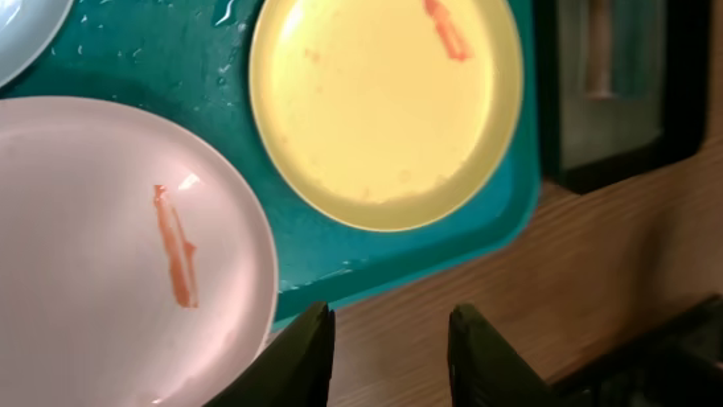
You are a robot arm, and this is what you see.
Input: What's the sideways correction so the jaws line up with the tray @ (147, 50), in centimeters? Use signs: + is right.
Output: -12.3
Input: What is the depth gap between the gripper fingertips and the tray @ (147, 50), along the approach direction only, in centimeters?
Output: 14.9
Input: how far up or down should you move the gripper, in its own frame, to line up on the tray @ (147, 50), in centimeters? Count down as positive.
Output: -3.2
